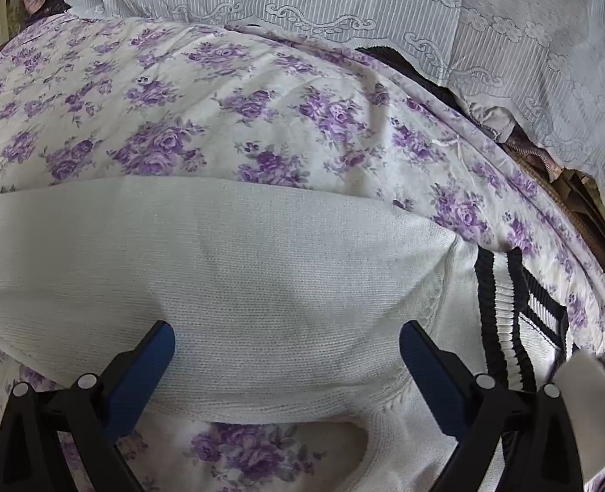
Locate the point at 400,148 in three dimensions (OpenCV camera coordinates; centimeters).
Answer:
(9.5, -9.4, 24.2)

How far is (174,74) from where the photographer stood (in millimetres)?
218

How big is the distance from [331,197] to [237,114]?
10.3 centimetres

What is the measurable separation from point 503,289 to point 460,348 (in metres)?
0.08

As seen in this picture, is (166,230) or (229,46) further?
(229,46)

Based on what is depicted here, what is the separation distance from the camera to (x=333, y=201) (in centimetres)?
19.0

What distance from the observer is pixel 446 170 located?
0.25 metres

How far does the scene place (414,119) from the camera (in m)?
0.27

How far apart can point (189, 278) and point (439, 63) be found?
469mm

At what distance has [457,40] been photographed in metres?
0.29

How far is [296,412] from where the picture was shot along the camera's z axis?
115 mm

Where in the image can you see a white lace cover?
(380,8)

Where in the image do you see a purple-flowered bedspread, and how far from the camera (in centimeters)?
(201,102), 20.0 centimeters

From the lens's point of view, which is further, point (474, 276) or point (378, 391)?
point (474, 276)

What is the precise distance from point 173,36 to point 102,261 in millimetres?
340

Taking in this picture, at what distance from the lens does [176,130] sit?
17.9 cm

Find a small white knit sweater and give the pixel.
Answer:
(245, 276)

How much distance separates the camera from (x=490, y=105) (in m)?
0.34

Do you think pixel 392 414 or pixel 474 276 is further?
pixel 474 276

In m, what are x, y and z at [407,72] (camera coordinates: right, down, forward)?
(0.179, -0.287, 0.368)
